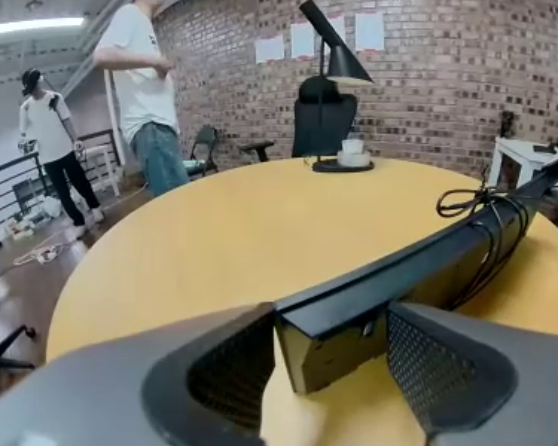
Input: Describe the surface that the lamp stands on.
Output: a round yellow table
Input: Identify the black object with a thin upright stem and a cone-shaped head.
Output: a desk lamp
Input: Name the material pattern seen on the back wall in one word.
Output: brick
Input: Is pixel x=125, y=165 nearer than 930 cm to the camera or not? Reply YES or NO.
Output: YES
Input: What's the range from the camera to pixel x=478, y=20? Answer in a sentence.
Output: The estimated depth of pixel x=478, y=20 from the camera is 74.8 cm.
Input: The spot at x=450, y=250 is it farther from camera than pixel x=448, y=223? Reply YES or NO.
Output: NO
